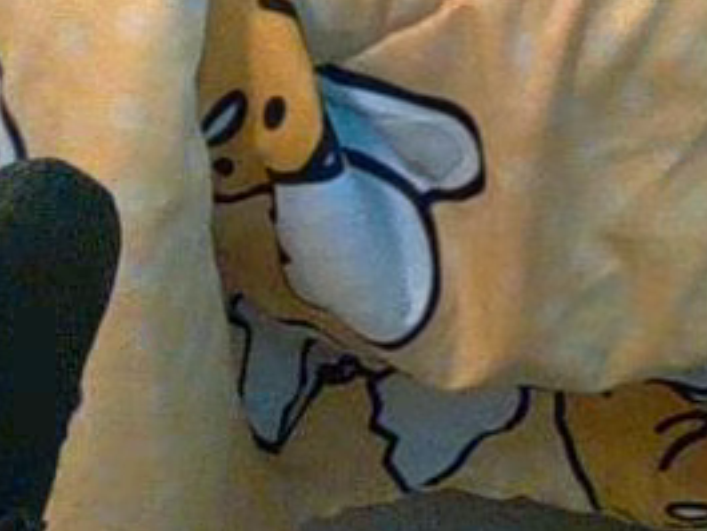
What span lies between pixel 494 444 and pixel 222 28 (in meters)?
0.372

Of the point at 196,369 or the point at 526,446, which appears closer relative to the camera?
the point at 196,369

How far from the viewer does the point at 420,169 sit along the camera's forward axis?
39.2 cm

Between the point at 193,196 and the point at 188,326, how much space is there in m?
0.052

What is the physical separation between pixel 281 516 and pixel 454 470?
149mm

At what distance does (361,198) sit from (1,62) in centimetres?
12.9

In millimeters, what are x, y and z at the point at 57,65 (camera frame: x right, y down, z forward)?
(-91, -61, 330)

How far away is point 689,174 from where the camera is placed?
0.378 meters

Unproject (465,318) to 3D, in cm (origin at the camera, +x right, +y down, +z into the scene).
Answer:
(4.2, 1.9, 41.2)

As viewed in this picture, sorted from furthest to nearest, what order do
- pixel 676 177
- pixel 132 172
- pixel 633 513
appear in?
pixel 633 513, pixel 676 177, pixel 132 172

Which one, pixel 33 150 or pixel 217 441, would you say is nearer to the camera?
pixel 33 150

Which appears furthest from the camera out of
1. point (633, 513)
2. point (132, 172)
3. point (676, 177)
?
point (633, 513)

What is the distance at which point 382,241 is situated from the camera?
0.392 meters

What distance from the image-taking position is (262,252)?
0.425m

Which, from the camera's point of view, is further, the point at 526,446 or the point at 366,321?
the point at 526,446

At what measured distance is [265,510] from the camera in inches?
20.01

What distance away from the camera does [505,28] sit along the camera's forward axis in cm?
34.9

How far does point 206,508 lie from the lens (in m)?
0.444

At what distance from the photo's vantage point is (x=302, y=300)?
44.0 cm

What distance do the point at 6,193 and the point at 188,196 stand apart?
26.6cm

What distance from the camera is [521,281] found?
400 mm

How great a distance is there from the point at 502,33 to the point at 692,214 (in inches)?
3.94

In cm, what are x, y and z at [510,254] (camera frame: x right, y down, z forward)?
(5.7, -0.4, 39.4)
